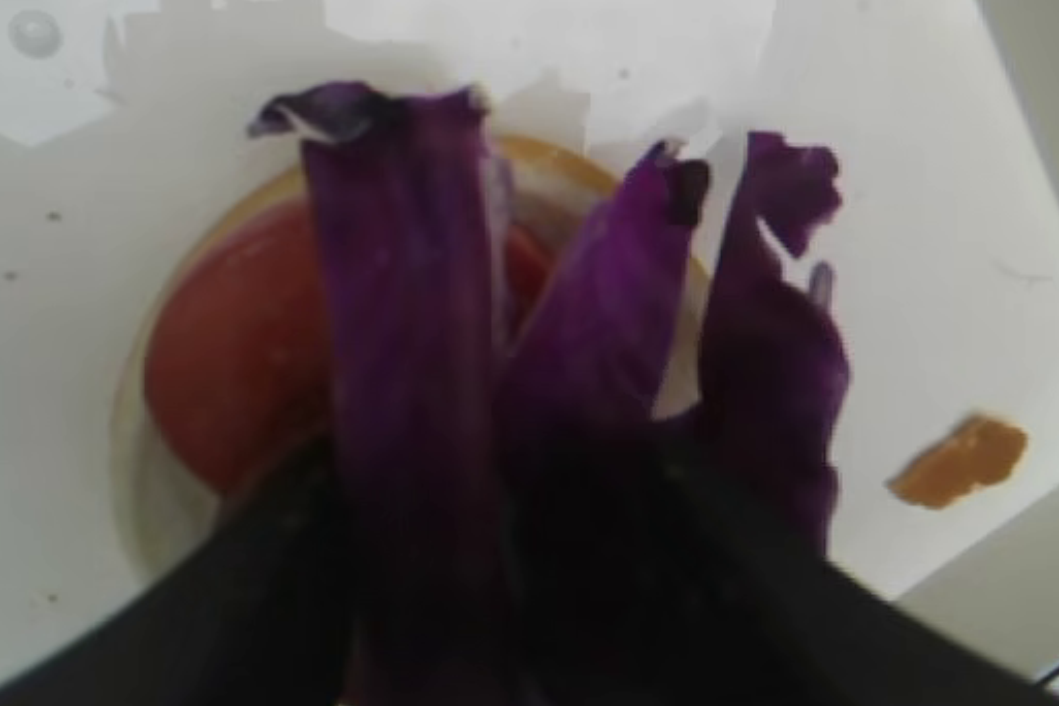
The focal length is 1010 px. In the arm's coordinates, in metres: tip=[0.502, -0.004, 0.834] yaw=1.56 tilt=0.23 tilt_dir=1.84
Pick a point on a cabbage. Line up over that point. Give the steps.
Cabbage: pixel (533, 512)
Spot straight below the gripper: (501, 510)
Gap right in the image ≈ 0.003 m
Gap up in the image ≈ 0.002 m
Image right, in the arm's axes = (cos(yaw), sin(yaw)) = (cos(1.56), sin(1.56)) = (0.011, 1.000)
Image up, in the arm's axes = (-sin(yaw), cos(yaw)) = (-1.000, 0.011)
Move = gap right × image right + gap up × image up = 0.003 × (0.011, 1.000) + 0.002 × (-1.000, 0.011) = (-0.002, 0.003) m
Target = tip + move = (0.502, -0.004) + (-0.002, 0.003) = (0.500, -0.001) m
Distance to move = √((-0.002)² + 0.003²) = 0.004 m
Lined up before moving (within 0.02 m)? 0.004 < 0.02, so yes
